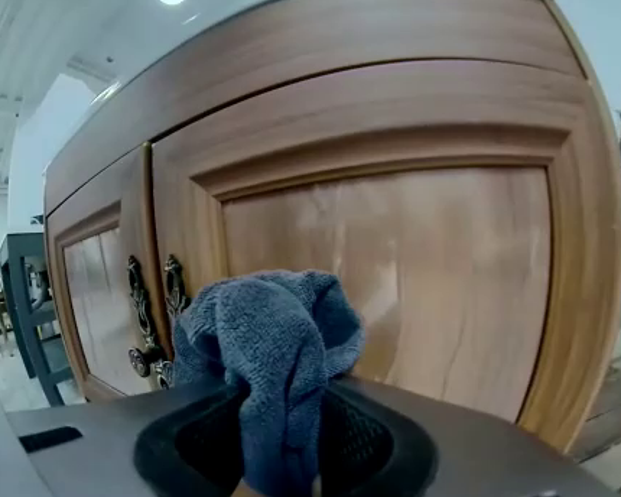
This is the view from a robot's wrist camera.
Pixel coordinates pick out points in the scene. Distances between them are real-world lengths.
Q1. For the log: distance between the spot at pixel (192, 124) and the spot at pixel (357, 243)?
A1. ~11.7 centimeters.

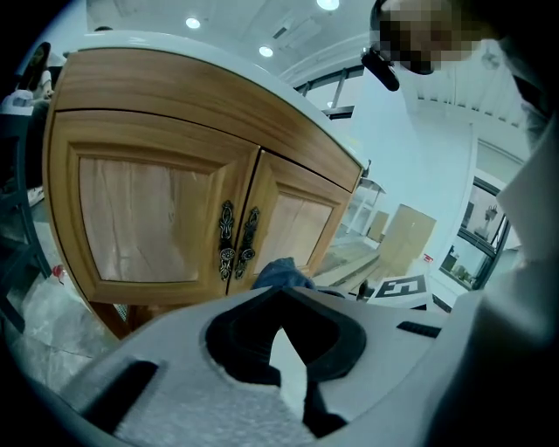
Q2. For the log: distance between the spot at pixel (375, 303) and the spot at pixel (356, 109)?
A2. ~370.0 centimeters.

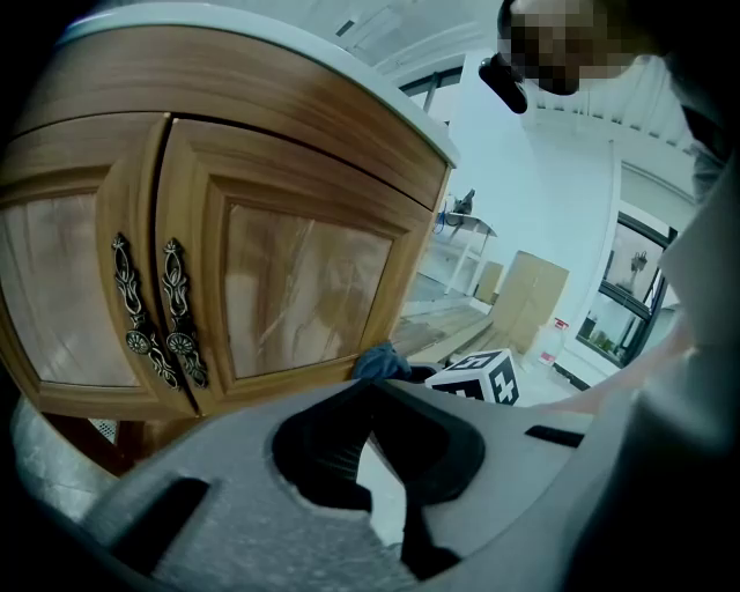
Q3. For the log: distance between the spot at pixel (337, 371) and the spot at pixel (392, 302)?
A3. ~13.3 centimeters.

